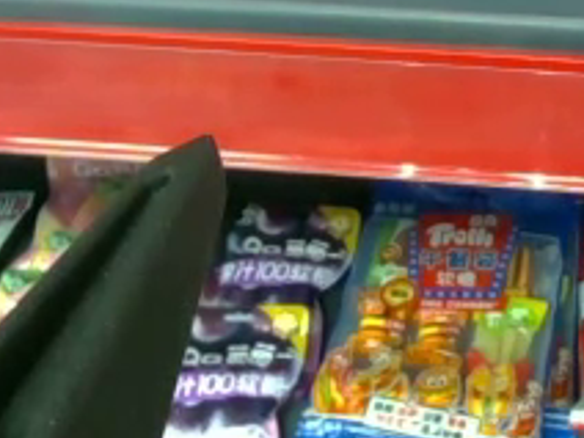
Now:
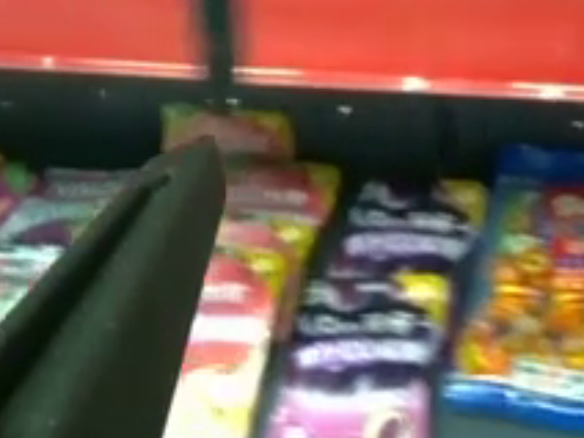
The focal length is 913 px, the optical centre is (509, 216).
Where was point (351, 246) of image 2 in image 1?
[223, 274]
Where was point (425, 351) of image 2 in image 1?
[284, 385]
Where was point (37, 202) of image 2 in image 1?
out of view
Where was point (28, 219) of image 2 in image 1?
out of view
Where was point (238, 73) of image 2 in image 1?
out of view
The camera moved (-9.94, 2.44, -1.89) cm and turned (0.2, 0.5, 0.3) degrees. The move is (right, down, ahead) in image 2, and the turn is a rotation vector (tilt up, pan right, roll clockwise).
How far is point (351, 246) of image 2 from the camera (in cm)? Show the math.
Match in image 1: (223, 274)
Lens distortion: small
Without the rotation = (223, 274) rotated by (-0.2, -0.5, -0.3) degrees = (214, 279)
Shift in x = 214 − 351 = -137 px
Pixels from centre = 214 − 509 = -295 px
Depth = (focal length × move right − pixels from centre × move ahead) / shift = (913 × (-9.94) − (-295) × (-1.89)) / (-137) = (-9075.22 − 557.55) / (-137) = -9632.77 / (-137) = 70.3 cm
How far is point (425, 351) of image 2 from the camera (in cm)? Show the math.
Match in image 1: (284, 385)
Lens distortion: small
Without the rotation = (284, 385) rotated by (-0.2, -0.5, -0.3) degrees = (276, 390)
Shift in x = 276 − 425 = -149 px
Pixels from centre = 276 − 509 = -233 px
Depth = (focal length × move right − pixels from centre × move ahead) / shift = (913 × (-9.94) − (-233) × (-1.89)) / (-149) = (-9075.22 − 440.37) / (-149) = -9515.59 / (-149) = 63.9 cm
